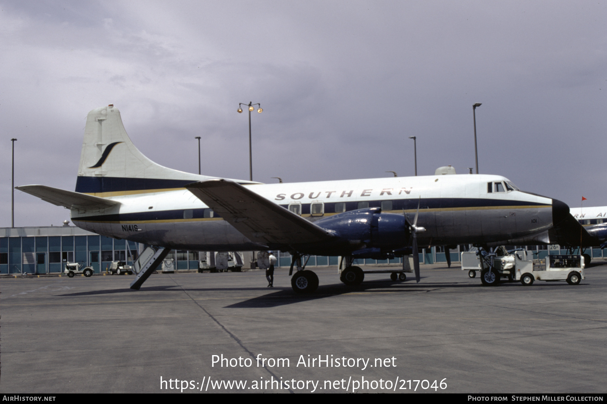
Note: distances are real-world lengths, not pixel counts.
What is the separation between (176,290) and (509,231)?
1500cm

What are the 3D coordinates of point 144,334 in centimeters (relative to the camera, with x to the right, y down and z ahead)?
(-326, 272, 904)

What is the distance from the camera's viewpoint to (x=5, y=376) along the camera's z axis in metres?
5.85

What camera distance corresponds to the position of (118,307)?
1435 centimetres

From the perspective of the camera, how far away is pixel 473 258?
92.2 ft

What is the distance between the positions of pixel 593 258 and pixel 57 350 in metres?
63.3

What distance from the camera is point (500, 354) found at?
21.2 ft

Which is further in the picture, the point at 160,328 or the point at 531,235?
the point at 531,235

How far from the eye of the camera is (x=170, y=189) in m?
21.6

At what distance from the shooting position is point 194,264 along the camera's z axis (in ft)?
164

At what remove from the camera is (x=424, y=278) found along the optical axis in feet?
82.2

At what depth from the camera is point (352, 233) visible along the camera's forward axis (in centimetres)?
1603

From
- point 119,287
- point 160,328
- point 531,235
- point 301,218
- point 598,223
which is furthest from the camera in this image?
point 598,223

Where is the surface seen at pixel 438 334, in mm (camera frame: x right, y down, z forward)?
(2488, 2447, 8133)

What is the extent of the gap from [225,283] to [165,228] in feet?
20.7

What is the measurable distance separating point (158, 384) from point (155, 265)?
17.2 m

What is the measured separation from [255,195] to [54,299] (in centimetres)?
1076

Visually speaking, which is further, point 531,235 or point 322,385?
point 531,235

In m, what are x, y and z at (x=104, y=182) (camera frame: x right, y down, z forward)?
(-10.00, -0.95, 22.12)

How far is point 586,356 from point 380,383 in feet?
10.7

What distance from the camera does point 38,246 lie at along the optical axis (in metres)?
49.3

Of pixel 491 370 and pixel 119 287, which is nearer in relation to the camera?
pixel 491 370

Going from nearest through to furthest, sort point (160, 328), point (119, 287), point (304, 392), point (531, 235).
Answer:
point (304, 392), point (160, 328), point (531, 235), point (119, 287)
